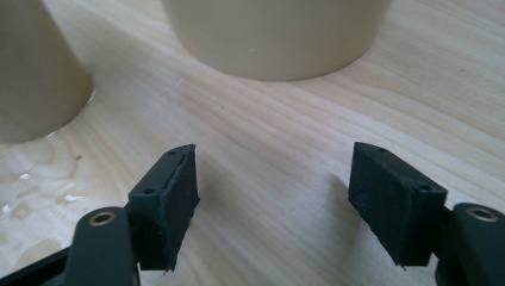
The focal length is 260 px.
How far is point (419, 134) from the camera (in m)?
0.122
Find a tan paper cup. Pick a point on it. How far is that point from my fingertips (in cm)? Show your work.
Where the fingertips would meet: at (272, 157), depth: about 11.2 cm
Tan paper cup: at (270, 39), depth: about 11.5 cm
Forward = object depth - fingertip depth = 11.5 - 11.2 = 0.3 cm
Right of the fingertips: about 0.0 cm
Down from the fingertips: about -5.2 cm
Straight-line distance = sqrt(forward^2 + right^2 + down^2) = sqrt(0.3^2 + 0.0^2 + (-5.2)^2) = 5.2 cm
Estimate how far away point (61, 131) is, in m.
0.123
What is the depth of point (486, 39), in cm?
15.4
